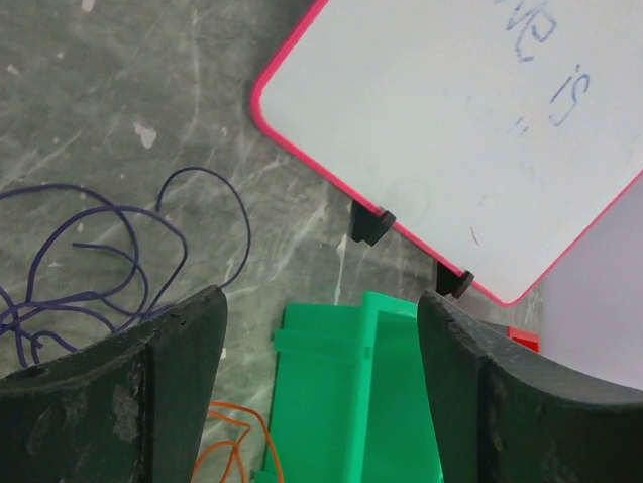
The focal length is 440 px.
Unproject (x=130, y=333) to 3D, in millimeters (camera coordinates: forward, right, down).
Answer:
(101, -44, 21)

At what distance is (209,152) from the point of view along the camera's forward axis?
27.2cm

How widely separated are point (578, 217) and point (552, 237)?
0.124 ft

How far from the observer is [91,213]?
219 millimetres

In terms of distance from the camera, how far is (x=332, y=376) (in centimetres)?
26.4

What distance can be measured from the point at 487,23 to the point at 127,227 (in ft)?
0.904

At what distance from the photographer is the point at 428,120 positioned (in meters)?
0.332

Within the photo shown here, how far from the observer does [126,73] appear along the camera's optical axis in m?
0.236

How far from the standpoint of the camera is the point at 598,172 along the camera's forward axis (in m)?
0.450

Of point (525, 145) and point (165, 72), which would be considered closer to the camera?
point (165, 72)

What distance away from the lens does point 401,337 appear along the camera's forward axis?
0.357 meters

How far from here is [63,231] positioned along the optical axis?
0.209m

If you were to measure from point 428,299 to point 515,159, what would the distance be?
311 mm

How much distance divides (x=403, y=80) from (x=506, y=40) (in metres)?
0.090

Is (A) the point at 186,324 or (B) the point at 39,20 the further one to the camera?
(B) the point at 39,20

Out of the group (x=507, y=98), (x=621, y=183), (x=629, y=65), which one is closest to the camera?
(x=507, y=98)

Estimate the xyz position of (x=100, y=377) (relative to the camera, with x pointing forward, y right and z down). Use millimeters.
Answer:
(75, -38, 23)
